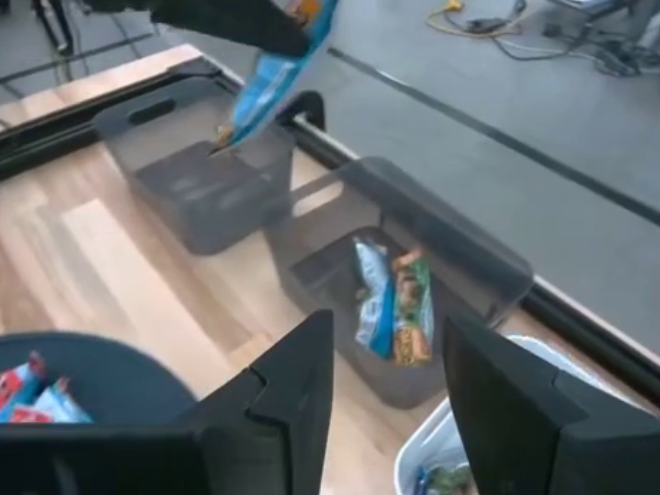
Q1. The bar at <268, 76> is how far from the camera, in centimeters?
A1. 25.4 cm

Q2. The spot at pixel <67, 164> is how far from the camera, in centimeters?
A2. 57.7 cm

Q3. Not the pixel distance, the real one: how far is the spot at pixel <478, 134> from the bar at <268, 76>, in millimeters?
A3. 1993 mm

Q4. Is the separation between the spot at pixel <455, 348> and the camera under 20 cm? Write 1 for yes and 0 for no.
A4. 1

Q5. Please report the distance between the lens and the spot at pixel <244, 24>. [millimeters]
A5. 241 mm

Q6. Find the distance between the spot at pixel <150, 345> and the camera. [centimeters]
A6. 39.9 cm

